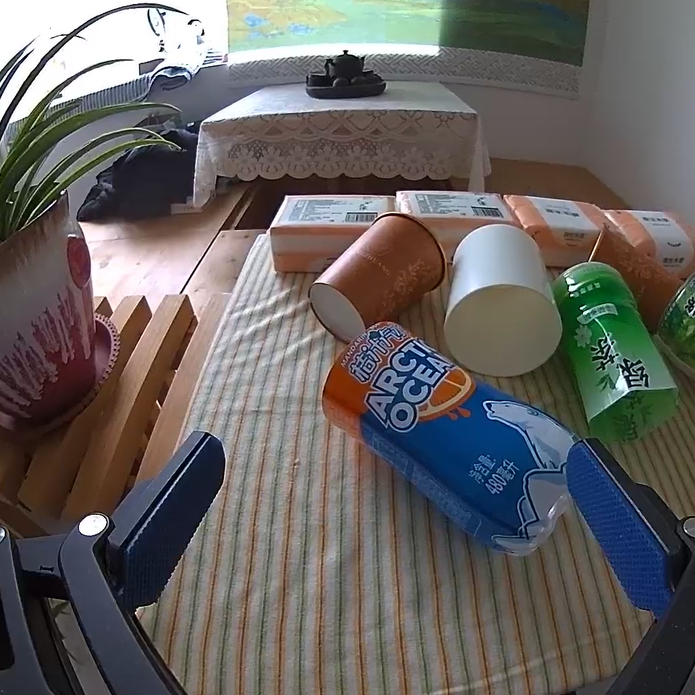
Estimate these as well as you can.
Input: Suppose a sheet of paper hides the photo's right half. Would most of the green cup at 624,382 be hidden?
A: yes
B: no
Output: A
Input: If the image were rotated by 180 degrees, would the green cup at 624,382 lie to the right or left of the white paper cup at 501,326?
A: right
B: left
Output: B
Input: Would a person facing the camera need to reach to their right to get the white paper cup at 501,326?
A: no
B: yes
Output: A
